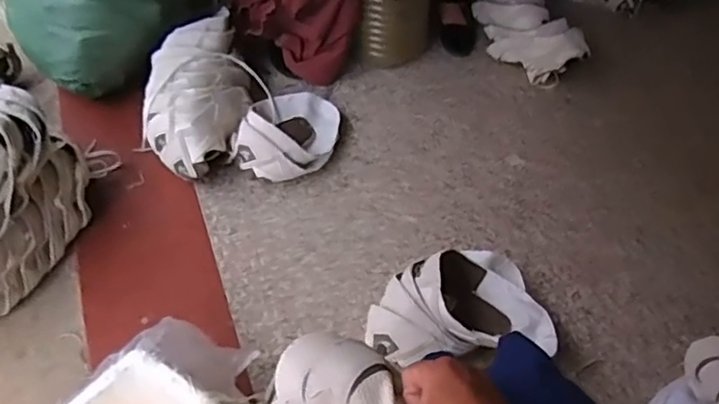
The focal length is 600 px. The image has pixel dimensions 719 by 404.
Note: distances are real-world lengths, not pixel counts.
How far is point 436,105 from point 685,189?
1.835 feet

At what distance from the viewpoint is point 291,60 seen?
140.2 centimetres

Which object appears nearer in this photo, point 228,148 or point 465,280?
point 465,280

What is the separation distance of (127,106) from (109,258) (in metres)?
0.42

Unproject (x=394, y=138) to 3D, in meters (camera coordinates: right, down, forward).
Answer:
(0.080, -0.135, 1.293)

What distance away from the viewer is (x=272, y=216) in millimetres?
1154

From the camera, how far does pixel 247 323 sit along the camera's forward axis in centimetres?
100.1

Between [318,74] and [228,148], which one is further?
[318,74]

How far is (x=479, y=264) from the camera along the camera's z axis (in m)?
0.98

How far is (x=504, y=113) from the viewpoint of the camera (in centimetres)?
132.8

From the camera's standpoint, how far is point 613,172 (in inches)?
47.06

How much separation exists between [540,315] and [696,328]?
0.994ft

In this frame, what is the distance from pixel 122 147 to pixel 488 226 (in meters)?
0.75

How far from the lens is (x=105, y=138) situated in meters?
1.31

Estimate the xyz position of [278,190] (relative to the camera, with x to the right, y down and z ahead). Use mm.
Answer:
(-152, -21, 1199)

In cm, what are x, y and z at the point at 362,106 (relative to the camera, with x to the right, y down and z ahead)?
(1.1, -21.1, 136.0)

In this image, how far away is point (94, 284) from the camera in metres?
1.06

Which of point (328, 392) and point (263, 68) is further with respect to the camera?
point (263, 68)

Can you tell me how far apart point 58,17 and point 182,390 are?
83.1 centimetres

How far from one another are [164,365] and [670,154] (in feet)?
3.53

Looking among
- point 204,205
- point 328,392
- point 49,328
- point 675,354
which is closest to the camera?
point 328,392

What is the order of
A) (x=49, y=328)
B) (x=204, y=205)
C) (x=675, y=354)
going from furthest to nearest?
(x=204, y=205) > (x=49, y=328) > (x=675, y=354)

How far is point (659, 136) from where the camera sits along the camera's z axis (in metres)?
1.29
